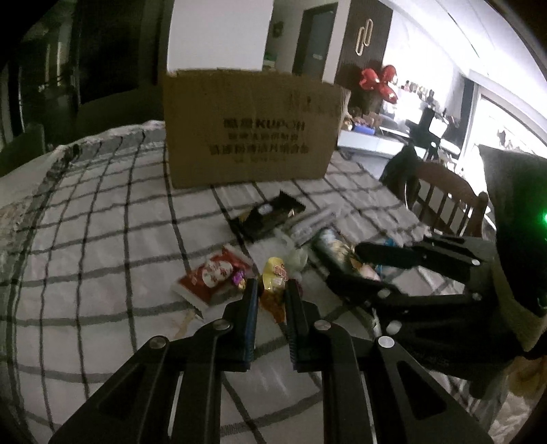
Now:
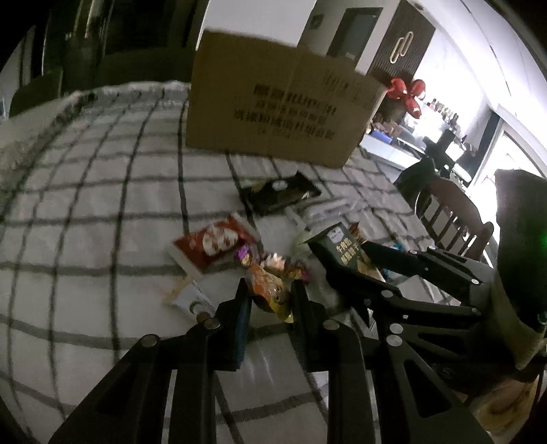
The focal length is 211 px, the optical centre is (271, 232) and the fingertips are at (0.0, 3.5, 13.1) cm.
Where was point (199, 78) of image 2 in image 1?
[171, 123]
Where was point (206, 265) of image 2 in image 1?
[209, 297]
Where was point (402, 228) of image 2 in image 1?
[392, 222]
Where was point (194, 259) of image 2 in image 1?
[198, 293]
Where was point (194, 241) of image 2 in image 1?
[195, 278]
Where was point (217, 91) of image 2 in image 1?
[190, 133]
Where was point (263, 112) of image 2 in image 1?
[237, 143]
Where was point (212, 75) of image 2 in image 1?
[182, 119]
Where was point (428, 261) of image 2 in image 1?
[425, 249]
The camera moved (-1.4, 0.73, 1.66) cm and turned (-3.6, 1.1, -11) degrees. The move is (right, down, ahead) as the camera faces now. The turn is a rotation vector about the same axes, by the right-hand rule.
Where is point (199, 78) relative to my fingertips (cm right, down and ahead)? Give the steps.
Same point in image 1: (171, 123)
Lens distortion: too large to triangulate
Depth ≈ 16.1 cm
Right of the camera ≈ -7.2 cm
Down from the camera ≈ -15.6 cm
From the fingertips = (right, down, depth) - fingertips = (-7.2, -15.6, 16.1) - (0.0, 3.5, 13.1) = (-7.2, -19.1, 3.0) cm
Would the fingertips close on that exact spot? no
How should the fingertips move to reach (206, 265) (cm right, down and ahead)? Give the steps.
Same point in image 1: (209, 297)
Lens distortion: too large to triangulate
Depth ≈ 13.8 cm
Right of the camera ≈ -4.4 cm
Down from the camera ≈ 2.3 cm
From the fingertips = (right, down, depth) - fingertips = (-4.4, 2.3, 13.8) - (0.0, 3.5, 13.1) = (-4.4, -1.2, 0.7) cm
Would the fingertips close on that exact spot? maybe
